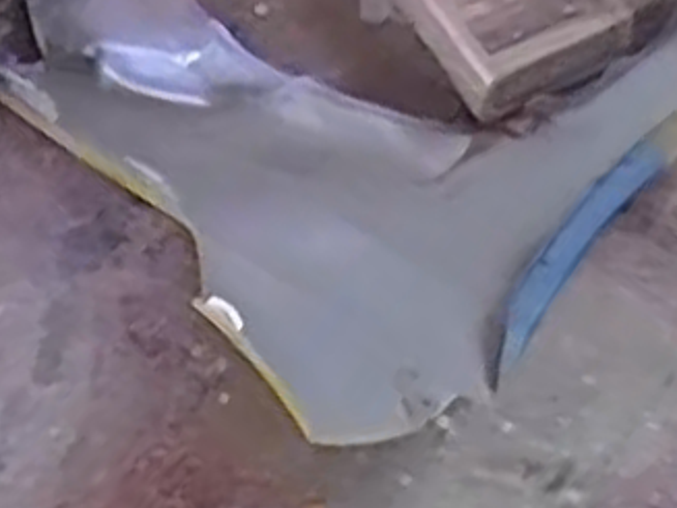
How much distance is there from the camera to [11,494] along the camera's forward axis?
54.85 inches

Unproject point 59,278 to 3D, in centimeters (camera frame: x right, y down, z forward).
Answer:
(-29.3, 2.6, 150.9)

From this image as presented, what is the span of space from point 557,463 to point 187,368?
1.275 feet

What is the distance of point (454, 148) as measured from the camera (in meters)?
1.582

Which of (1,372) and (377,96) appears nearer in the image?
(1,372)

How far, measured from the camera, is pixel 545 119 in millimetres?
1570

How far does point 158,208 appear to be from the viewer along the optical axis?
1524 mm

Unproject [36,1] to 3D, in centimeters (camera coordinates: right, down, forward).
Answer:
(-35.2, -29.5, 167.3)

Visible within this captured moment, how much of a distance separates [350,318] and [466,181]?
28.9 centimetres

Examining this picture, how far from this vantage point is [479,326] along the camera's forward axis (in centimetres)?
139.7

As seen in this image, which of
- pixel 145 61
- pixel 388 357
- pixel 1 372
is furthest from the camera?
pixel 145 61

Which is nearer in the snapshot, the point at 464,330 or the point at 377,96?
the point at 464,330

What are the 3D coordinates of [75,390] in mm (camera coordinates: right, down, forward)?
(-266, 138, 1456)

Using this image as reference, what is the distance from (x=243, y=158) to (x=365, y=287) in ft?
0.843

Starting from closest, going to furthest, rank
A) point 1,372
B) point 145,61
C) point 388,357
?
point 388,357, point 1,372, point 145,61

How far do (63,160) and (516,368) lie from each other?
1.800 ft

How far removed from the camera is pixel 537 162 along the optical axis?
154.9cm

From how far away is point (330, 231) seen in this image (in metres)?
1.451

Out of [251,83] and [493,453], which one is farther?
[251,83]

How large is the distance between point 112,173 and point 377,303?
0.366 meters

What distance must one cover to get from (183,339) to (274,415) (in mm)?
130

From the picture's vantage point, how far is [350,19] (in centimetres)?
170.9

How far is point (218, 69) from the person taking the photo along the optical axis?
160.8cm
